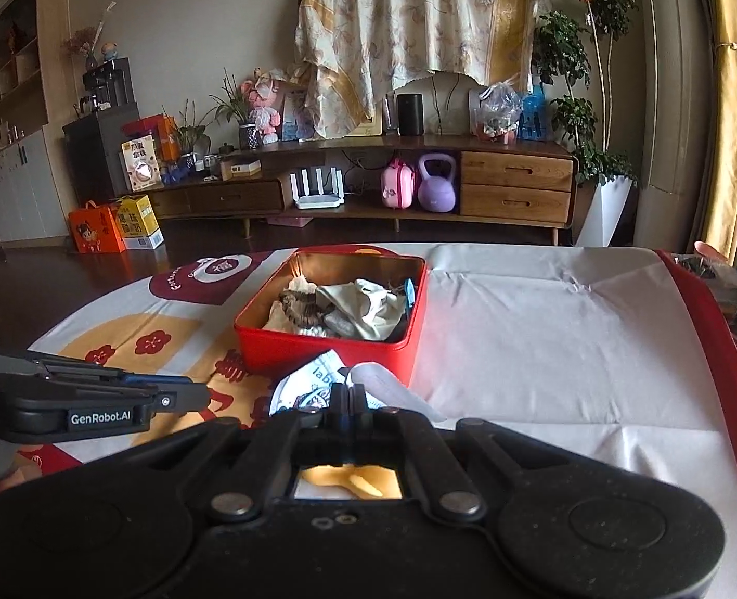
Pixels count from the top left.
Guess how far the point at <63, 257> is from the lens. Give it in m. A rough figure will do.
It's about 2.06 metres away.
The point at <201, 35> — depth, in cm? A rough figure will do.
Approximately 165 centimetres.
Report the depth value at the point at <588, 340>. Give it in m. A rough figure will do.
The point at <588, 340> sits about 0.40 metres away.
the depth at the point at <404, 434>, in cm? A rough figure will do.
Maybe 9 centimetres.
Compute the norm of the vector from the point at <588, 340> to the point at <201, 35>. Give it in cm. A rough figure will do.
Looks like 231 centimetres.
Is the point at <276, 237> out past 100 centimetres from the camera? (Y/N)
Y
